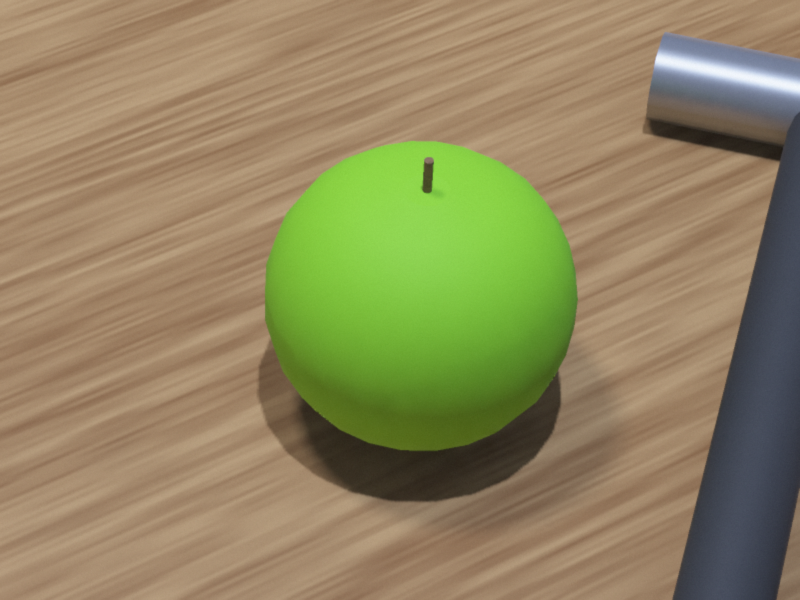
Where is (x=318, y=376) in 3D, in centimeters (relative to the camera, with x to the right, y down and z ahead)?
(-2.1, 1.9, 63.5)

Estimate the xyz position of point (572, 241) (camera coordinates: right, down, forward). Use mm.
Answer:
(50, -17, 730)

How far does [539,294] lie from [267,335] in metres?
0.10

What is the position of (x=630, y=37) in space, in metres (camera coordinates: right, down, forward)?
(0.073, -0.083, 0.796)

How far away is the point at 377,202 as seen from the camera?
24.81 inches

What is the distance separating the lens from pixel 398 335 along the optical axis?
24.40 inches

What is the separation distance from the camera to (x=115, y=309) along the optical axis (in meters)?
0.70

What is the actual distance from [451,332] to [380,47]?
0.624 feet

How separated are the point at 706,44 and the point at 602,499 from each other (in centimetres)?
16.4

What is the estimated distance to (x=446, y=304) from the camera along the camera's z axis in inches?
24.37

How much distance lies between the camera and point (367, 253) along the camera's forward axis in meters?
0.62

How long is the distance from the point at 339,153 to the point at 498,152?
0.05 metres

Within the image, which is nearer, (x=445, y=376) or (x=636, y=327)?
(x=445, y=376)

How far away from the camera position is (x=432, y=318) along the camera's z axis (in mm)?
619

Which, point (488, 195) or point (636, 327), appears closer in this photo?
point (488, 195)

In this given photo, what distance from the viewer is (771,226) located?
0.71m

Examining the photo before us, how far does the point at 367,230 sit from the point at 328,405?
48 mm

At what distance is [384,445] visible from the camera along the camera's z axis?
0.65 metres

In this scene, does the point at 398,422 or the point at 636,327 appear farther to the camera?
the point at 636,327

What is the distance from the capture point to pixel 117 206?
2.404 ft

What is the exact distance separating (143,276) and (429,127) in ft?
0.35
